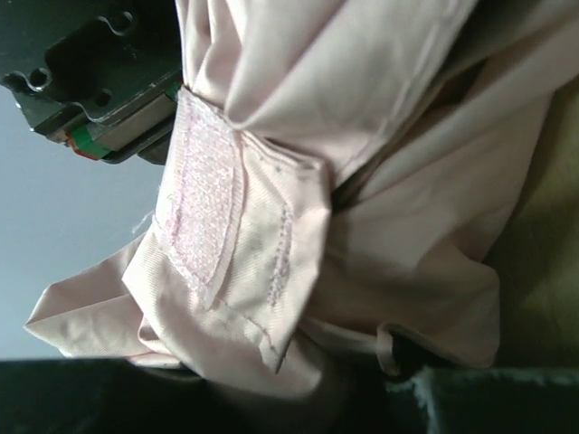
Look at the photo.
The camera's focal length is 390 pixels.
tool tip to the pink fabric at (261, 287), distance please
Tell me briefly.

Looks like 8.0 cm.

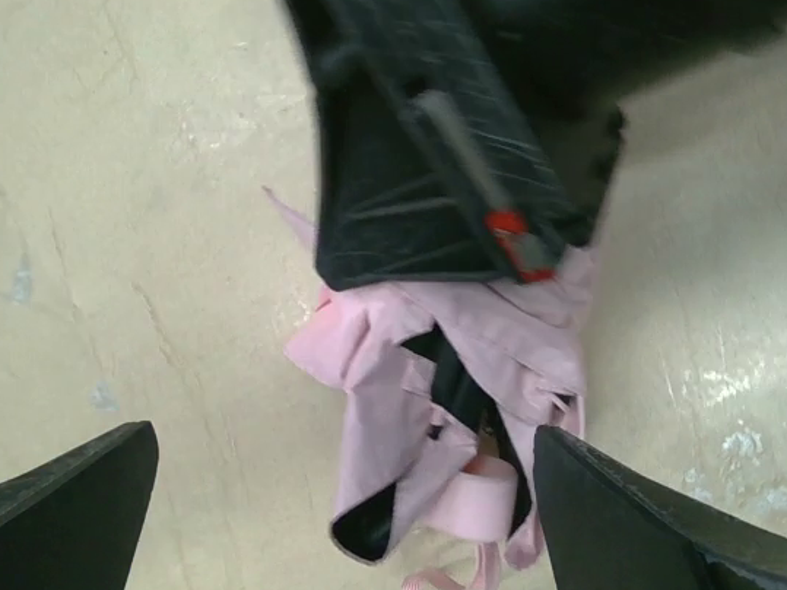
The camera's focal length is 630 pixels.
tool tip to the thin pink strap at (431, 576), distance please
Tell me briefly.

Looks like 15.4 cm.

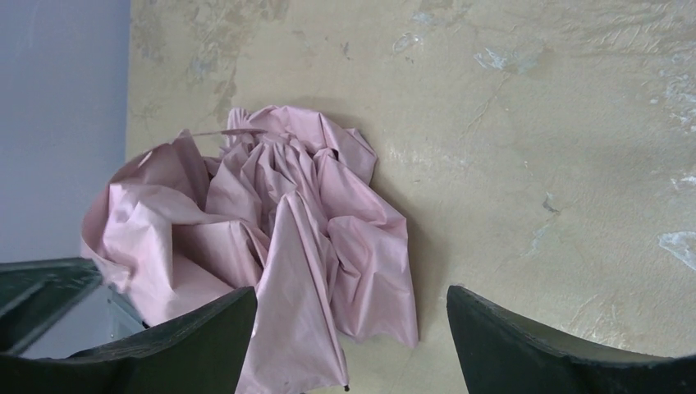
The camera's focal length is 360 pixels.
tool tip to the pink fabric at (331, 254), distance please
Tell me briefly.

Looks like 12.2 cm.

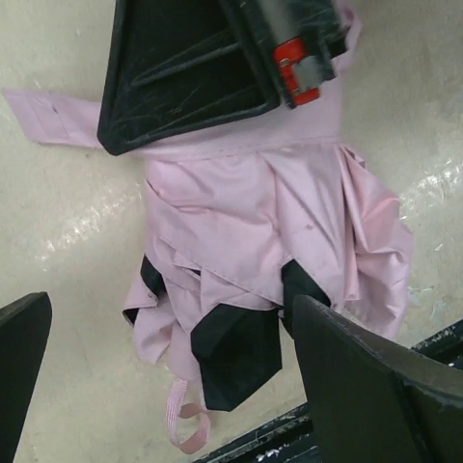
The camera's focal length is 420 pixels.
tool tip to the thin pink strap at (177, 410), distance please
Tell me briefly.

Looks like 12.4 cm.

